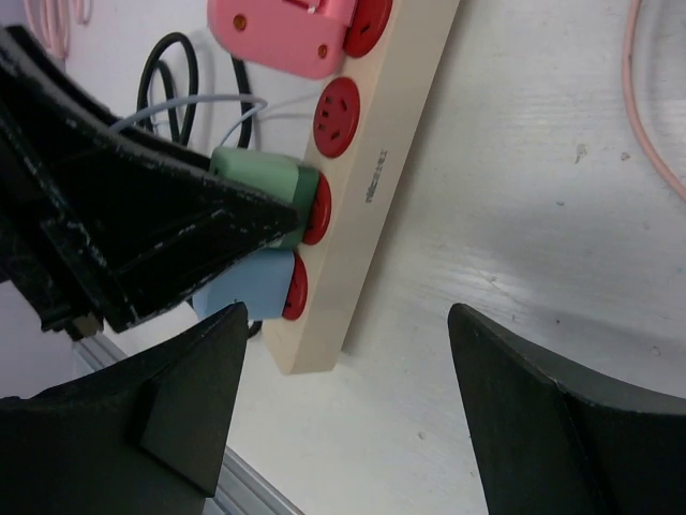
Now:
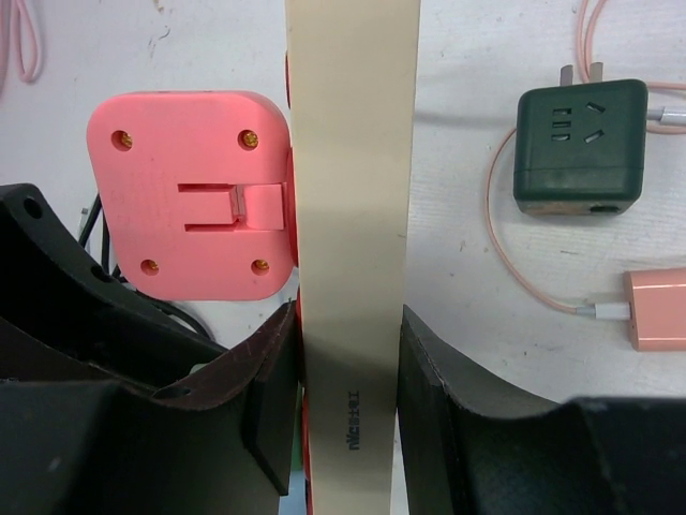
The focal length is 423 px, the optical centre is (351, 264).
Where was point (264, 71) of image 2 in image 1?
out of view
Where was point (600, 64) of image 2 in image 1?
out of view
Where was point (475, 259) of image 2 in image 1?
[604, 174]
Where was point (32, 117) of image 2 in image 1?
[93, 62]
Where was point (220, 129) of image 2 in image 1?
out of view
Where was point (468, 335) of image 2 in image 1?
[590, 301]
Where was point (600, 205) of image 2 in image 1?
out of view
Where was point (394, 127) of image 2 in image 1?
out of view
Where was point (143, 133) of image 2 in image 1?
out of view
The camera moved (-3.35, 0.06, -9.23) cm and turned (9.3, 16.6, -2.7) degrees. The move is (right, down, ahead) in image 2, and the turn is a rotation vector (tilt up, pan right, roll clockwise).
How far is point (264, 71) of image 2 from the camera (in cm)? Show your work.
Match in image 1: out of view, so can't triangulate
Estimated depth ≈ 35.2 cm
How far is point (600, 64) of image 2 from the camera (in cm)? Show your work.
Match in image 1: out of view, so can't triangulate
Estimated depth ≈ 23.6 cm
